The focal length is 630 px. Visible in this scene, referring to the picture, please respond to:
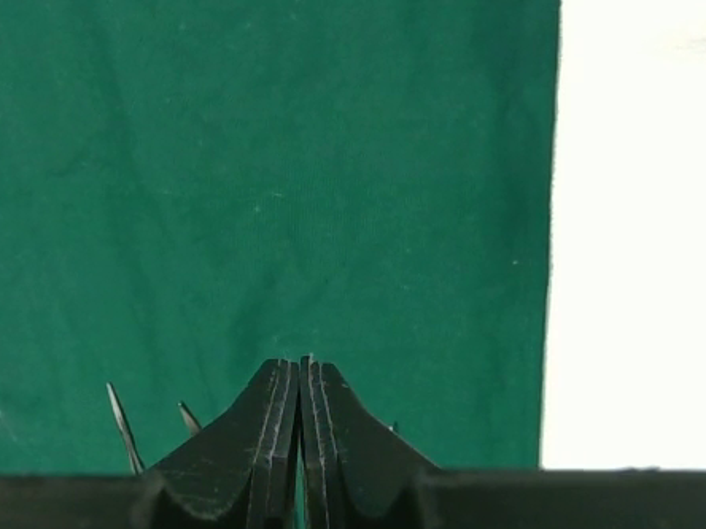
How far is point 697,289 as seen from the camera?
0.790 feet

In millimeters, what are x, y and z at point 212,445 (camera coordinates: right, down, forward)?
(-20, 26, 88)

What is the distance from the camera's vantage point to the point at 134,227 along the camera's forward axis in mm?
318

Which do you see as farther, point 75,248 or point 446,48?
point 75,248

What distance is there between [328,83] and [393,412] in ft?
0.532

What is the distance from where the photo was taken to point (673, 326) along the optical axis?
0.820ft

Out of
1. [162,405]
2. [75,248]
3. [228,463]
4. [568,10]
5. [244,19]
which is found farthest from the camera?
[162,405]

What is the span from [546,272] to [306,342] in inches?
4.75

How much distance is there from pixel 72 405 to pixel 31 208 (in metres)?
0.149

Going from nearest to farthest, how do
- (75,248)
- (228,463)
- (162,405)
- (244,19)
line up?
(228,463), (244,19), (75,248), (162,405)

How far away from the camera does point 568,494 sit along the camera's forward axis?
34mm

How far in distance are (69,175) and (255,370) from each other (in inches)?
9.47

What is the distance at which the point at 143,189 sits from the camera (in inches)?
12.00

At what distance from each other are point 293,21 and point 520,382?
0.180 m

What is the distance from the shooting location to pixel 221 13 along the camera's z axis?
251 millimetres

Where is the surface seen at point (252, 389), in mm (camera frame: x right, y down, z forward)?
(-19, 23, 115)

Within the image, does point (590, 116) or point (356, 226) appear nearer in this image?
point (590, 116)

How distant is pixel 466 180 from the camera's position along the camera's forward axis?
24.8 centimetres

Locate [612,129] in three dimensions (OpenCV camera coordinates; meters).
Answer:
(0.090, -0.047, 0.226)

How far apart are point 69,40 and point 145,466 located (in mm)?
276

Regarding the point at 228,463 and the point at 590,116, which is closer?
the point at 228,463

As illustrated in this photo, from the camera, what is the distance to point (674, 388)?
0.261m

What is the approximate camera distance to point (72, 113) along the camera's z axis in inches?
11.78
